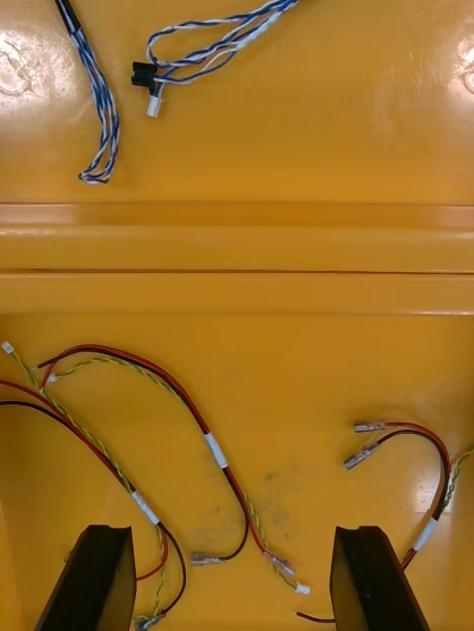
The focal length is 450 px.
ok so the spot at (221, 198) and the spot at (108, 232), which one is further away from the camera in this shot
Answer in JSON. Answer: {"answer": "spot at (221, 198)"}
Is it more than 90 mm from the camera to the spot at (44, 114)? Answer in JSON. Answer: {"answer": true}
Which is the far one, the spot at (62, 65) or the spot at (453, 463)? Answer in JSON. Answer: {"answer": "spot at (453, 463)"}
